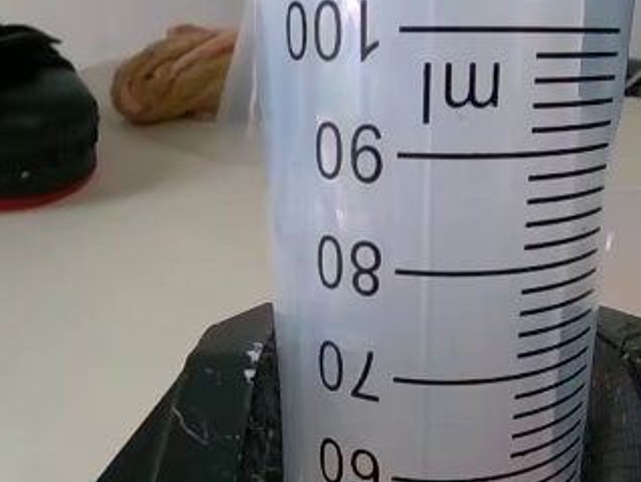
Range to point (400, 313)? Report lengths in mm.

It's roughly 70 millimetres from the lens.

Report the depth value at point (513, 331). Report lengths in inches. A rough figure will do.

3 inches.

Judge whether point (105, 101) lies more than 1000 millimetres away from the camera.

no

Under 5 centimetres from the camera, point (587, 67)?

no

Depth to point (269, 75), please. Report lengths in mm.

It's about 74 millimetres away.

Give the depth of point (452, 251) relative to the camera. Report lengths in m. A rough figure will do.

0.07 metres or so.

